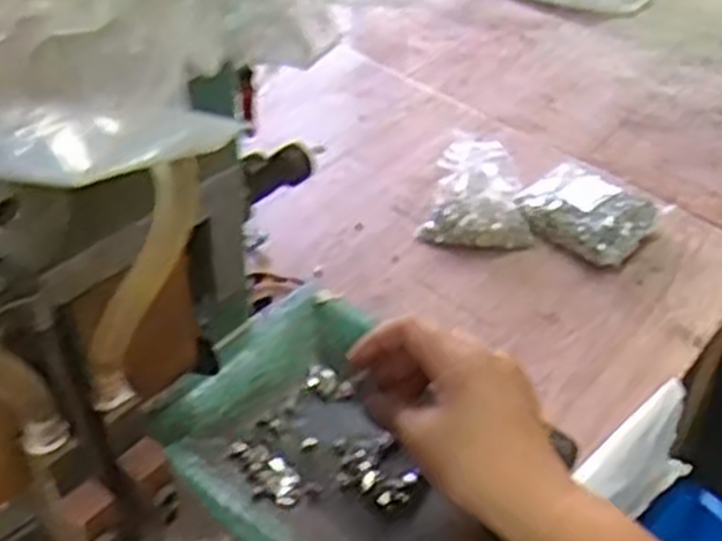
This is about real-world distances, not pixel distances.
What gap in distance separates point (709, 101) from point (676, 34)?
0.564 feet

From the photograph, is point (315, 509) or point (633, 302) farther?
point (633, 302)

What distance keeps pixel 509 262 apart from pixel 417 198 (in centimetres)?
9.4

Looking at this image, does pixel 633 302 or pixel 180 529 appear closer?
pixel 180 529

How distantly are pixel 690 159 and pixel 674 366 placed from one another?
24.0cm

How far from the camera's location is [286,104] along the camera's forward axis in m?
0.81

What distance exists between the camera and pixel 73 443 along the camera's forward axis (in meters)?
0.24

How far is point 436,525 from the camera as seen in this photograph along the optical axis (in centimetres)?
46.6

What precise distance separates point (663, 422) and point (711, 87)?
1.349 feet

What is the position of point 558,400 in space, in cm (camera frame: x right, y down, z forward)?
(13.0, 8.5, 62.3)

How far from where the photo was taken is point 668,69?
36.47 inches

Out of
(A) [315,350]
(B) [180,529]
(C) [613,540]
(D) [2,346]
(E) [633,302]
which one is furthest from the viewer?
(E) [633,302]

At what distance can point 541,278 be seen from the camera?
68.5 centimetres

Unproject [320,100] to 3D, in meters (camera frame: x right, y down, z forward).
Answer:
(-0.036, -0.150, 0.825)

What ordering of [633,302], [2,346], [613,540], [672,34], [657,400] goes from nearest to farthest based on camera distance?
1. [2,346]
2. [613,540]
3. [657,400]
4. [633,302]
5. [672,34]

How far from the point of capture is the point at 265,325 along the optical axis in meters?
0.55

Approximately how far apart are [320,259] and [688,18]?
585 mm

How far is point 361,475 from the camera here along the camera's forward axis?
491mm

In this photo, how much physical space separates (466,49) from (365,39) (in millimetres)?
112

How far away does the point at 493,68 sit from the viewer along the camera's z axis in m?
0.90

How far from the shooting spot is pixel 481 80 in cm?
87.8

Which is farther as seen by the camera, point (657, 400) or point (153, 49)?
point (657, 400)

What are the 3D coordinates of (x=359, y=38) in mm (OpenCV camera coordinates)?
(-2, -240, 959)
